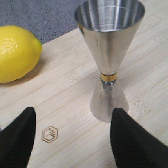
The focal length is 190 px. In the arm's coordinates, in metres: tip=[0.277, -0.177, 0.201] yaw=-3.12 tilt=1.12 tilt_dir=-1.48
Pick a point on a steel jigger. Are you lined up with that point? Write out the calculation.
Steel jigger: at (109, 54)
Where the gripper would land if lowered straight down: (82, 163)
Gap right in the image: about 0.027 m
Gap up in the image: about 0.043 m
Image right, in the arm's axes = (cos(yaw), sin(yaw)) = (cos(-3.12), sin(-3.12)) = (-1.000, -0.022)
Image up, in the arm's axes = (-sin(yaw), cos(yaw)) = (0.022, -1.000)
Move = gap right * image right + gap up * image up = 0.027 * (-1.000, -0.022) + 0.043 * (0.022, -1.000) = (-0.026, -0.044) m
New position = tip + move = (0.277, -0.177) + (-0.026, -0.044) = (0.251, -0.221) m
Length of the move = sqrt((-0.026)^2 + (-0.044)^2) = 0.051 m
Lined up (within 0.02 m)? 0.051 >= 0.02, so no
